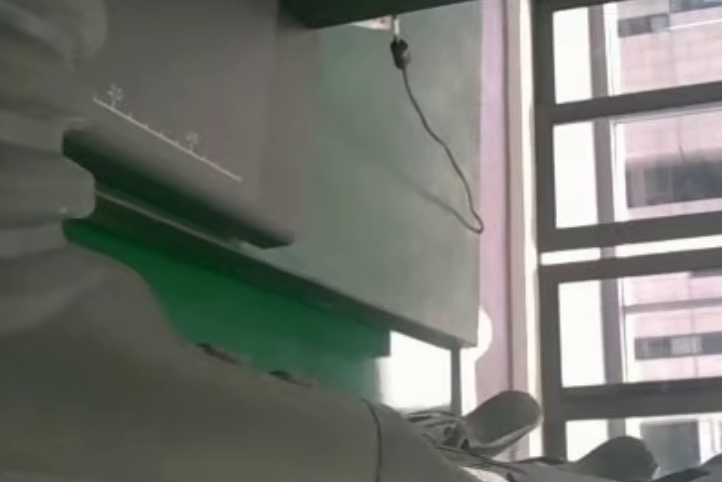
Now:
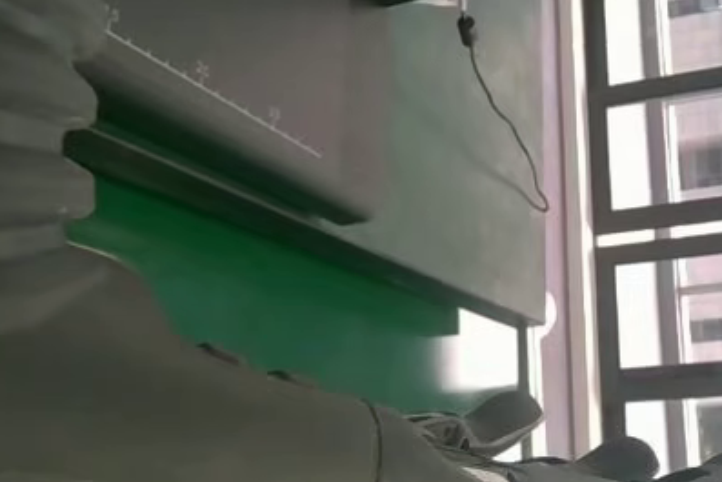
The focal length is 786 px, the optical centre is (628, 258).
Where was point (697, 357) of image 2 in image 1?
[641, 375]
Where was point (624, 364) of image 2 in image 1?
[567, 383]
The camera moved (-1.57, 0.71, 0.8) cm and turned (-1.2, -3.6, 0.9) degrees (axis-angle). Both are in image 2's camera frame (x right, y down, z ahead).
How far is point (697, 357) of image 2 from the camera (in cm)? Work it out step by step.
Match in image 1: (641, 375)
Lens distortion: small
Without the rotation = (641, 375) rotated by (1.2, 3.6, -0.9) degrees = (692, 358)
Disparity in x = 692 − 697 = -5 px, too small to triangulate
Estimated depth ≈ 261.8 cm
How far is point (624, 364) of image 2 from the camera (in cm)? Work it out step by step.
Match in image 1: (567, 383)
Lens distortion: small
Without the rotation = (567, 383) rotated by (1.2, 3.6, -0.9) degrees = (618, 366)
Disparity in x = 618 − 624 = -6 px, too small to triangulate
Estimated depth ≈ 270.3 cm
